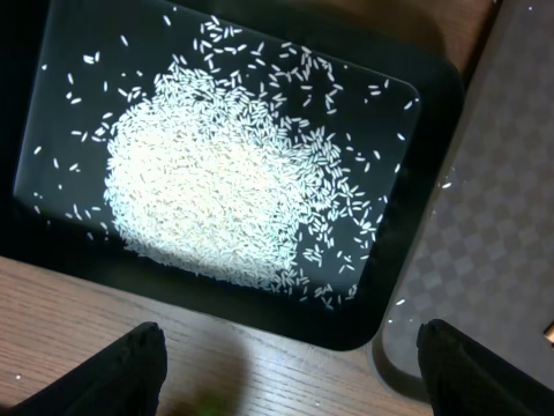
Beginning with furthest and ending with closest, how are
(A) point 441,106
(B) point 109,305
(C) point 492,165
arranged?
(B) point 109,305
(C) point 492,165
(A) point 441,106

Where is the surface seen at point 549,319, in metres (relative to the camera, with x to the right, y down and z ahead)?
(0.205, 0.084, 0.273)

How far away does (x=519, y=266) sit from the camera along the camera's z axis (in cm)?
26.6

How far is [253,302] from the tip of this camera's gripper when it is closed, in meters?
0.17

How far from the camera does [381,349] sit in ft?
0.91

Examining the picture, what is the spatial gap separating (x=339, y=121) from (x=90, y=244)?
19.2 cm

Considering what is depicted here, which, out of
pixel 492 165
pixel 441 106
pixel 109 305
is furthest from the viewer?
pixel 109 305

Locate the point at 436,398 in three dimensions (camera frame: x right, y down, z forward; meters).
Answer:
(0.034, 0.040, 0.078)

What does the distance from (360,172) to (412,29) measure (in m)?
0.10

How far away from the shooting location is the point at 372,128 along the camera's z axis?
0.25 metres

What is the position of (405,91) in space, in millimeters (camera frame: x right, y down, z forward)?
(86, -77, 246)

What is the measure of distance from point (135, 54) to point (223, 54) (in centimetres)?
5.7

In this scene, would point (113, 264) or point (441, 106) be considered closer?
point (441, 106)

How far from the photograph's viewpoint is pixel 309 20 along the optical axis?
215 mm

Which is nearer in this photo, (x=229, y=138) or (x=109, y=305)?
(x=229, y=138)

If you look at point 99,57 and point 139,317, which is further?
point 139,317

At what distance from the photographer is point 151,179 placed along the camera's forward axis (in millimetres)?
257

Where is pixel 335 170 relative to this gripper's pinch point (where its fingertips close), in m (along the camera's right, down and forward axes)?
(0.038, -0.060, 0.160)

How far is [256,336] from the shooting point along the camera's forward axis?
281 mm

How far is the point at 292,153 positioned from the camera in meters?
0.25

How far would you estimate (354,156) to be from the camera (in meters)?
0.25

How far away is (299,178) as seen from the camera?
256 millimetres

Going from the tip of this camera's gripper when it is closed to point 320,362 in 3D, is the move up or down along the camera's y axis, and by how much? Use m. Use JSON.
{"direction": "down", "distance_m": 0.084}

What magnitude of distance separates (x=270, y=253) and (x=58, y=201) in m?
0.15

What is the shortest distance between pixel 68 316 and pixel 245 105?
0.660 feet

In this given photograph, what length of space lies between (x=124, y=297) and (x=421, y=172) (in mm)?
227

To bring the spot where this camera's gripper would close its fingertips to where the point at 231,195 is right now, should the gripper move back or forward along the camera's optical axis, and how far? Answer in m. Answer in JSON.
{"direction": "forward", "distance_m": 0.163}
